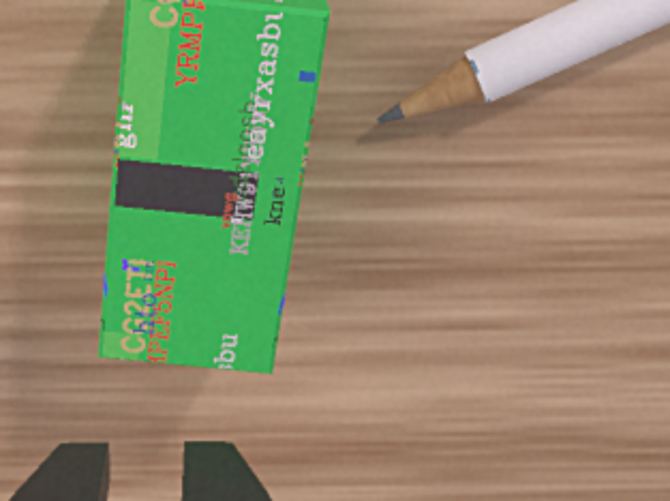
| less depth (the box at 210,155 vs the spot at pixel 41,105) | the box at 210,155 |
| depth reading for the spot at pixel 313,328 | 23.4 cm |
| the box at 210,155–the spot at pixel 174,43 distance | 1.9 cm |
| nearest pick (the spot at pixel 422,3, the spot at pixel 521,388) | the spot at pixel 422,3 |
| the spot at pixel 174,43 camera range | 16.6 cm |
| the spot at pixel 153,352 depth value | 19.1 cm |
